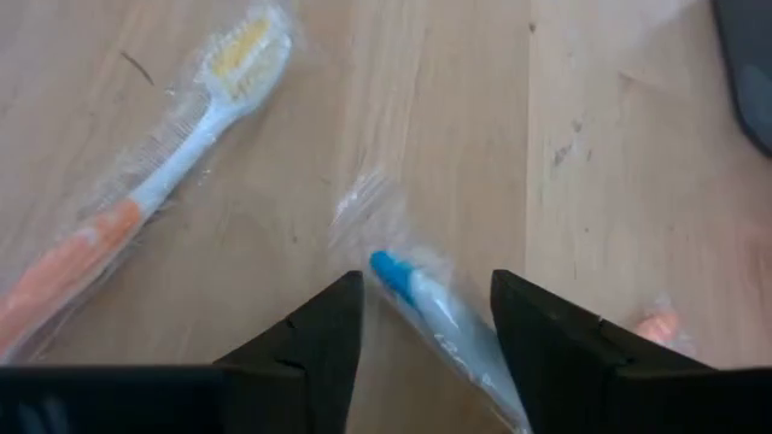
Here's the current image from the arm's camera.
- the toothbrush located at <247, 58> alignment move from the gripper's centerline: left: 5.4 cm and up: 6.0 cm
- the toothbrush located at <247, 58> forward offset from the jaw tips along the gripper's axis: 3.4 cm
